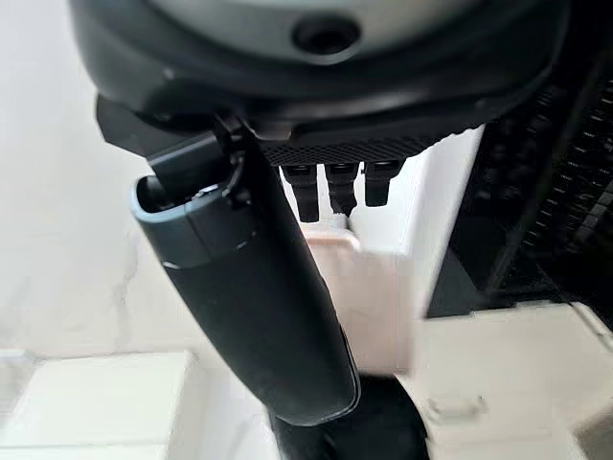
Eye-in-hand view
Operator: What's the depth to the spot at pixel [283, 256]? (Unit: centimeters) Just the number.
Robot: 6.5
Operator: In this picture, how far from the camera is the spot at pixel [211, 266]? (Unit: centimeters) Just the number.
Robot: 5.9
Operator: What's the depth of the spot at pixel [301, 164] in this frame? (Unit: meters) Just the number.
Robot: 0.093
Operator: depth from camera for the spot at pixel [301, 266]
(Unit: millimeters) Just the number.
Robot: 71
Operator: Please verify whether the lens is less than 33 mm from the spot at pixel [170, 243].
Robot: No.
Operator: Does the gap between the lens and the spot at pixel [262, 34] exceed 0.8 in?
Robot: Yes.
